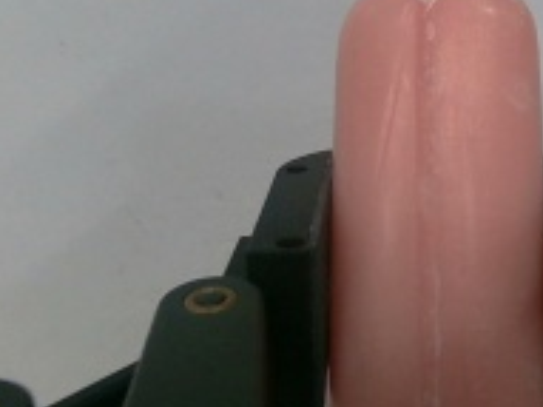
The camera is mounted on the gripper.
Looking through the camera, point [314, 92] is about 6.2 inches away.
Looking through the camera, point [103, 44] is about 6.6 inches away.
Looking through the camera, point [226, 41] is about 6.4 inches away.
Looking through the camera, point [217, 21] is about 6.5 inches away.
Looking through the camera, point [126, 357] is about 5.8 inches away.
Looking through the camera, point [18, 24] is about 6.8 inches away.
